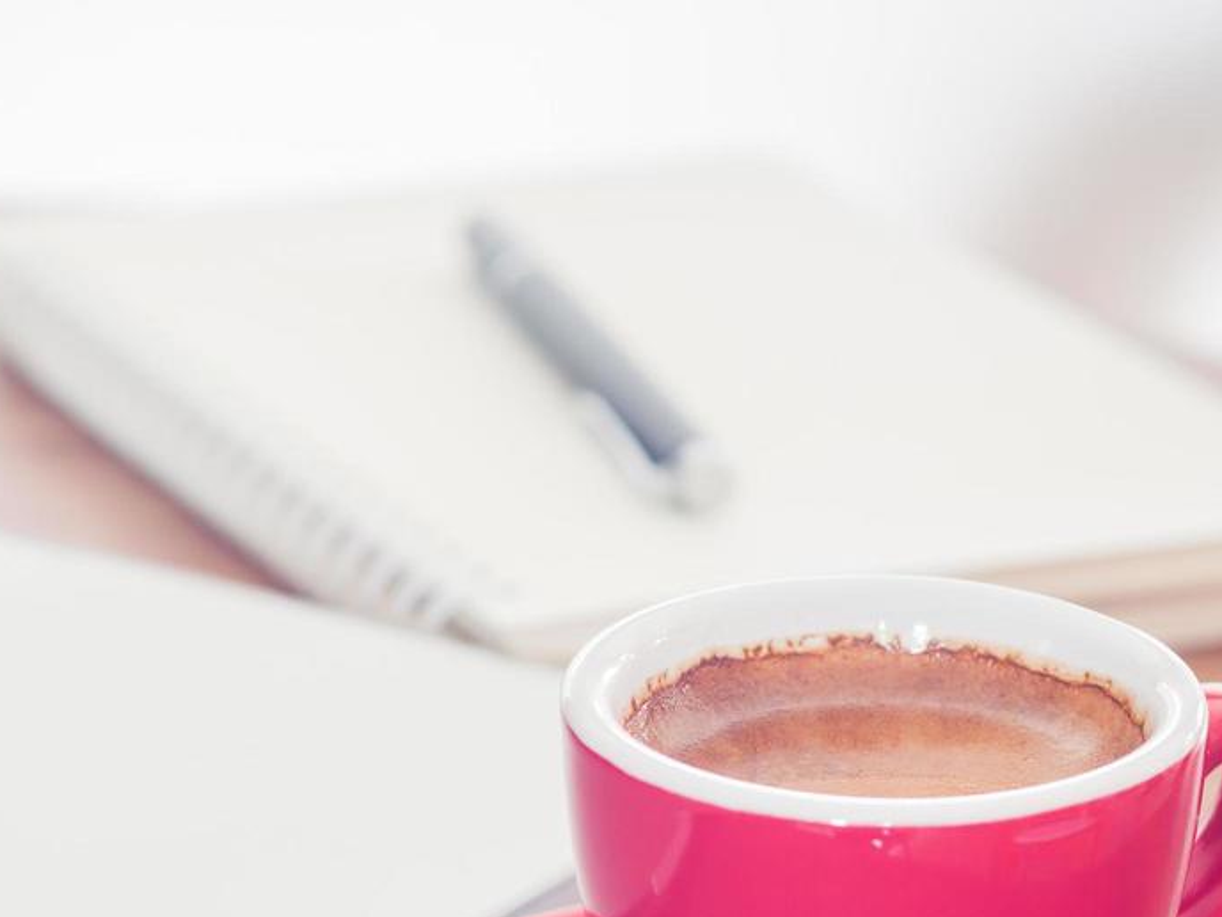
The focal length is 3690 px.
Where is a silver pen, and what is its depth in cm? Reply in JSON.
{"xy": [599, 375], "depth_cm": 53.1}
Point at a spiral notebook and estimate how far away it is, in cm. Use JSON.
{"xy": [753, 352], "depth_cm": 55.8}
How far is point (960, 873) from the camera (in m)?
0.339
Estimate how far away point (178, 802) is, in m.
0.423
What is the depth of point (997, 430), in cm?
53.0
